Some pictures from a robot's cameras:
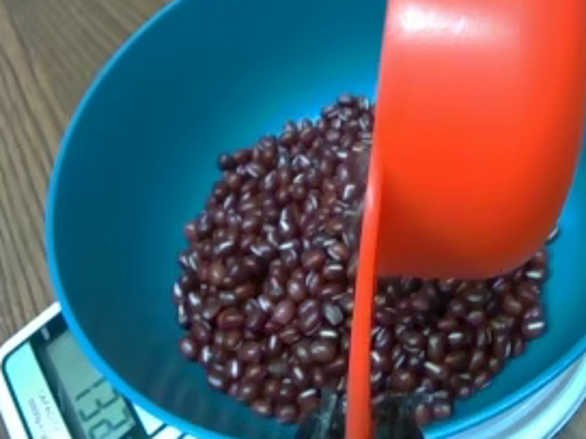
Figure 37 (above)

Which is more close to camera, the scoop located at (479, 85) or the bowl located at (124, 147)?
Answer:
scoop
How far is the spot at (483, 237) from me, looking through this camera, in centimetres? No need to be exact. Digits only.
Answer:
11
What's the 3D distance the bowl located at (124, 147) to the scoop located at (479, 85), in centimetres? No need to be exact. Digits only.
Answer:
15
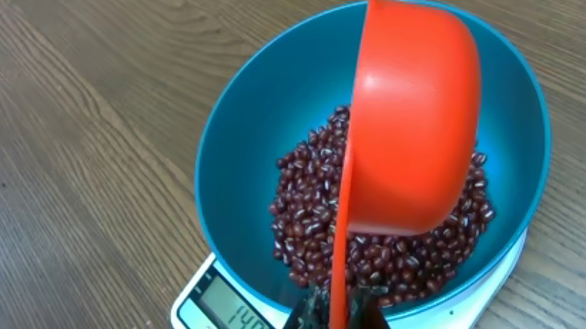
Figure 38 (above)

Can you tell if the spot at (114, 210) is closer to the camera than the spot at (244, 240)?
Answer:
nope
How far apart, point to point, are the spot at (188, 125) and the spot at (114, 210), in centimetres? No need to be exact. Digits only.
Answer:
9
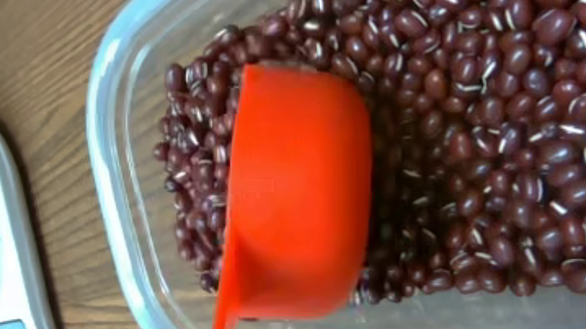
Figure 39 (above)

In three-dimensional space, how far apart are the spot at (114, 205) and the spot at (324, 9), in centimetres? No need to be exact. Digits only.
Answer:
9
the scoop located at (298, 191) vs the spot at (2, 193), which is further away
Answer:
spot at (2, 193)
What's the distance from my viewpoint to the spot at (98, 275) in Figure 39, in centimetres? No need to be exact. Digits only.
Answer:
30
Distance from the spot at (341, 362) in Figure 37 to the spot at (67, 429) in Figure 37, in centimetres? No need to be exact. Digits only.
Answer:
12
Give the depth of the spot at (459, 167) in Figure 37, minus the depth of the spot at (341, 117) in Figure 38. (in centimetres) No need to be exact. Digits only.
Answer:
-19
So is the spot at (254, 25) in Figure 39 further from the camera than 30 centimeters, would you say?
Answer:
nope
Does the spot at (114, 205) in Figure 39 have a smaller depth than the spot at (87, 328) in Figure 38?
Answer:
yep
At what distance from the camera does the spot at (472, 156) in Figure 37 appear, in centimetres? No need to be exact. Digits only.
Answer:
10
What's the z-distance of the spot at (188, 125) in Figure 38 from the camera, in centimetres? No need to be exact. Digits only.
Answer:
40
